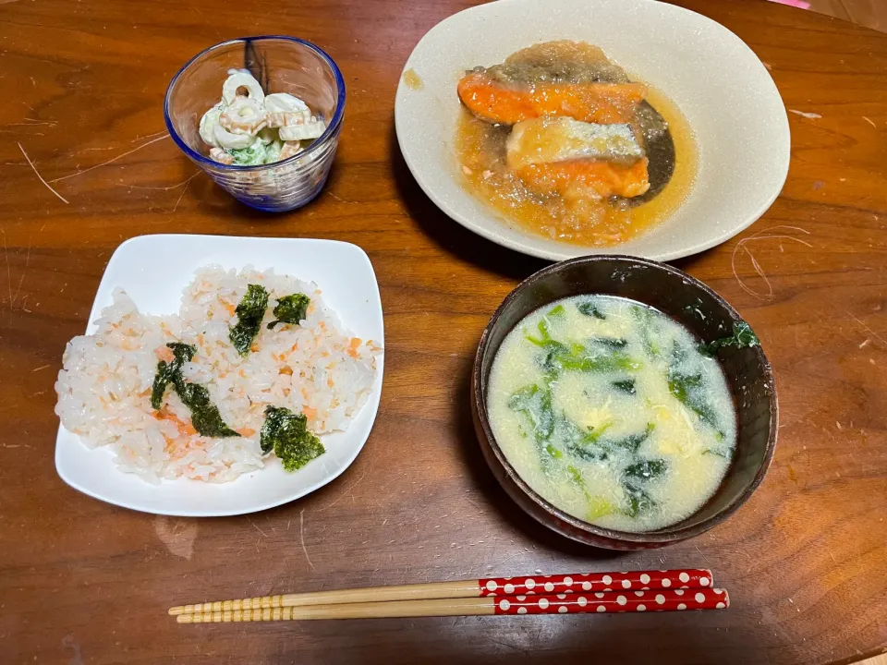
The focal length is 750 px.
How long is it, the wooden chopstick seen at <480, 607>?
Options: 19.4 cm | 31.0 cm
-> 19.4 cm
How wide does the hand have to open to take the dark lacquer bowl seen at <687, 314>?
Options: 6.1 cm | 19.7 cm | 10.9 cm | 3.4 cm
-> 10.9 cm
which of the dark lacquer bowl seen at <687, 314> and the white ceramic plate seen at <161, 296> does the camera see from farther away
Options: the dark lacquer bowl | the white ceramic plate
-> the white ceramic plate
